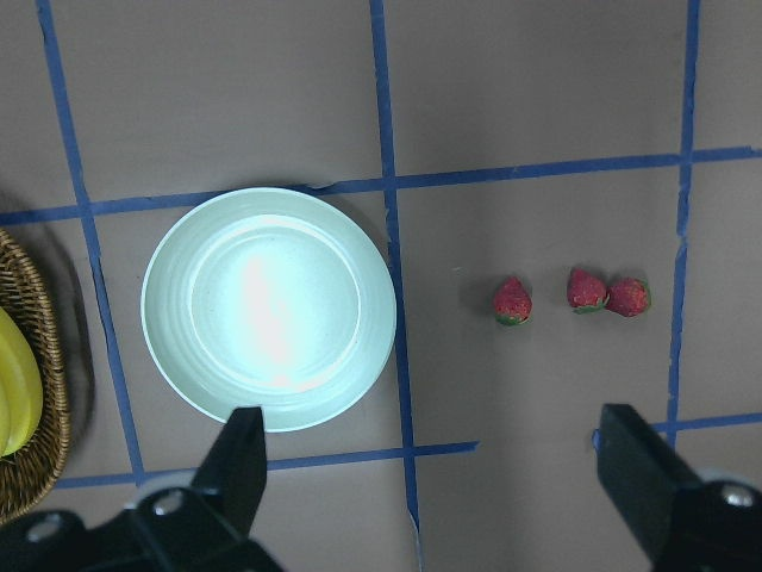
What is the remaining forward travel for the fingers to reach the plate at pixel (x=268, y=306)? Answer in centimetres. about 28.7 centimeters
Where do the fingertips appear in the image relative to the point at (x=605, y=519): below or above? above
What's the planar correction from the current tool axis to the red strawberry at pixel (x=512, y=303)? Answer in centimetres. right: 7.8 centimeters, down: 3.4 centimeters
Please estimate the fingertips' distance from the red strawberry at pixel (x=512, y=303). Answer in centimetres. about 29.4 centimeters
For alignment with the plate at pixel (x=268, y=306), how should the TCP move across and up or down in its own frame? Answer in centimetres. left: 11.7 centimeters, down: 4.0 centimeters
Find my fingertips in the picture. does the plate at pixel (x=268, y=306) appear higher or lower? higher
